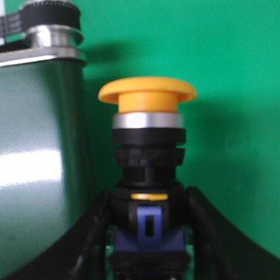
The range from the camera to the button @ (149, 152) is 4in.
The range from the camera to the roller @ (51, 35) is 5in.
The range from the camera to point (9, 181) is 5in.
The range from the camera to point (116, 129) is 4in.
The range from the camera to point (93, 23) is 8in.
